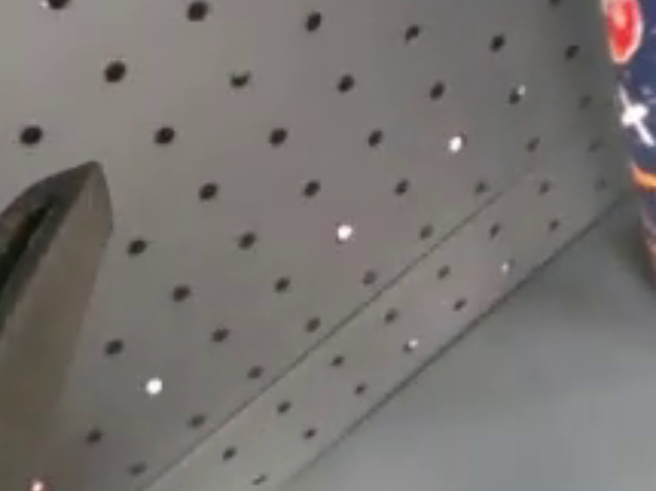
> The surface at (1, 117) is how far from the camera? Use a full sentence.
Looking through the camera, the surface at (1, 117) is about 23.7 centimetres away.
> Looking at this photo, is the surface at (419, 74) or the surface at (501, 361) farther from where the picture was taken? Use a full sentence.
Comparing the surface at (501, 361) and the surface at (419, 74), the more distant object is the surface at (501, 361).
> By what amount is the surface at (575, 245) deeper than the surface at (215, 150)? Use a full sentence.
Seen from the camera, the surface at (575, 245) lies further off than the surface at (215, 150) by about 11.9 centimetres.
